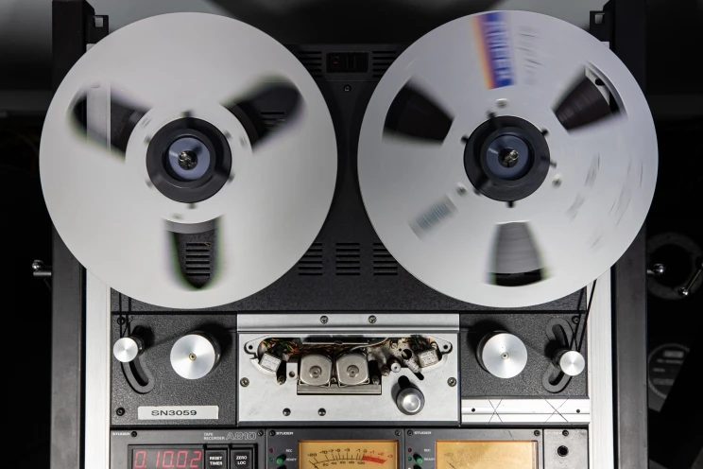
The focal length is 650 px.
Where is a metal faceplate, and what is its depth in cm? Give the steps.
Position in the image: (347, 405)
Edges: (239, 374), (456, 369)
Size in the image = sqrt((456 - 239)^2 + (374 - 369)^2) = 217 px
Physical size ≈ 20.5 cm
Depth = focal length * physical size / size in the image = 650 * 20.5 / 217 = 61.4 cm
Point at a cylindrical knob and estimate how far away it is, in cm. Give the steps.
Position in the image: (502, 355)
Edges: (478, 342), (524, 365)
Size in the image = sqrt((524 - 478)^2 + (365 - 342)^2) = 51 px
Physical size ≈ 4.7 cm
Depth = focal length * physical size / size in the image = 650 * 4.7 / 51 = 59.9 cm
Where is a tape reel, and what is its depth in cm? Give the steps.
Position in the image: (508, 159)
Edges: (361, 182), (653, 136)
Size in the image = sqrt((653 - 361)^2 + (182 - 136)^2) = 296 px
Physical size ≈ 26.2 cm
Depth = focal length * physical size / size in the image = 650 * 26.2 / 296 = 57.5 cm
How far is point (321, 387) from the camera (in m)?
0.605
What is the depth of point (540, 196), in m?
0.574
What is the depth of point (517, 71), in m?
0.573
